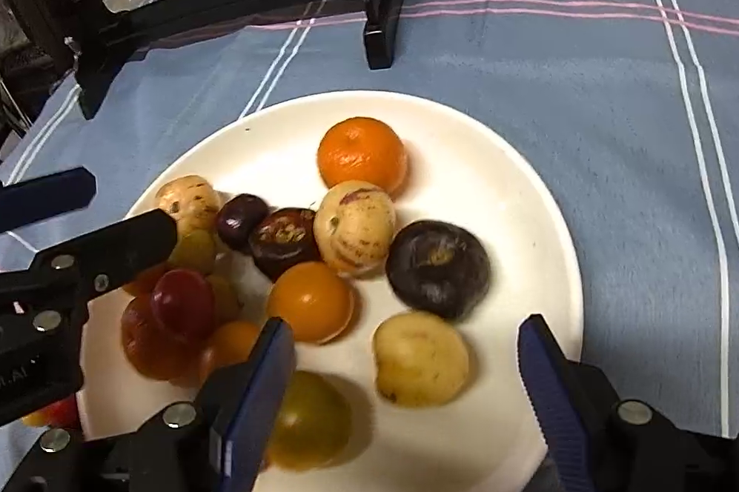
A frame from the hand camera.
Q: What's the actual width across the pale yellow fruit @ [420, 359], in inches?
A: About 1.5 inches.
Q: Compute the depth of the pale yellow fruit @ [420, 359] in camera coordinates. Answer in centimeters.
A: About 15.6 centimeters.
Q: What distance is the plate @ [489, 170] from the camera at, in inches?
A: About 8.5 inches.
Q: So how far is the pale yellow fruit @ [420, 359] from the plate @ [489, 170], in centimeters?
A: About 9.9 centimeters.
